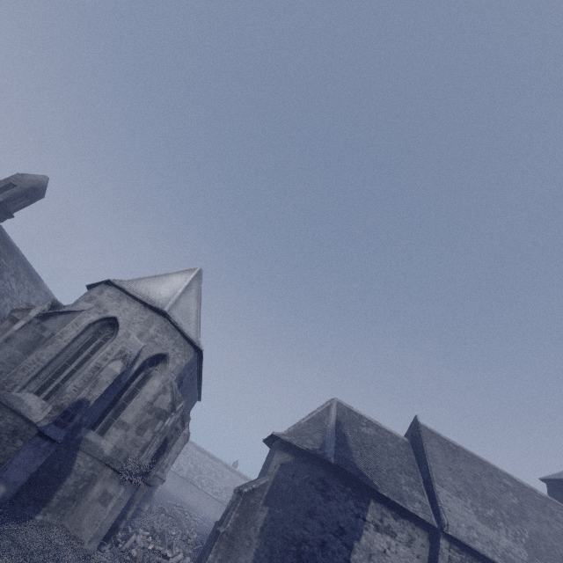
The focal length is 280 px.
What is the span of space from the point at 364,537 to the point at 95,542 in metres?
11.7

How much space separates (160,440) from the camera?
1113 centimetres

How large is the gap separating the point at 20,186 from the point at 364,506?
2810 cm

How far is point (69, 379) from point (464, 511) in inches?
818

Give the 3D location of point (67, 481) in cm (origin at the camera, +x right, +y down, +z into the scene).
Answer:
(-716, 669, 941)

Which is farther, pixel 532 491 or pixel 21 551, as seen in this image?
pixel 532 491

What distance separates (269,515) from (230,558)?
7.93ft

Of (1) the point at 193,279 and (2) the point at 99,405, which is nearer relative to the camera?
(2) the point at 99,405

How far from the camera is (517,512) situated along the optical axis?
17.2 metres

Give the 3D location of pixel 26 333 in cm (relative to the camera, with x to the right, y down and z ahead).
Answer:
(-900, 185, 995)

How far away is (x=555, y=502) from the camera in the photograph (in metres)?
19.5

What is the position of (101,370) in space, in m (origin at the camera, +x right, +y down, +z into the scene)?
(-6.37, 3.16, 9.97)

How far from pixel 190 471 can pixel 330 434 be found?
173 feet

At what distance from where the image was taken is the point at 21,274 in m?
20.7

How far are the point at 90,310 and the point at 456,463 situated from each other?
23393mm

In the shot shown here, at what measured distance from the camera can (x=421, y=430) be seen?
775 inches

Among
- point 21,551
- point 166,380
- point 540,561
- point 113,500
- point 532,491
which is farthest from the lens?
point 532,491

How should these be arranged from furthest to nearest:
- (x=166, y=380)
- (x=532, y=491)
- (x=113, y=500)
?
(x=532, y=491) → (x=166, y=380) → (x=113, y=500)

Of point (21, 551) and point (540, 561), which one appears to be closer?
point (21, 551)

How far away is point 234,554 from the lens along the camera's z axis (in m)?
13.6

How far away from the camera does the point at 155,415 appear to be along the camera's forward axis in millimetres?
11578

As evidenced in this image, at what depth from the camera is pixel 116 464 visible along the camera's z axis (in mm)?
10383

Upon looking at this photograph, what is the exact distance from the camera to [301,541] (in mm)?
13039
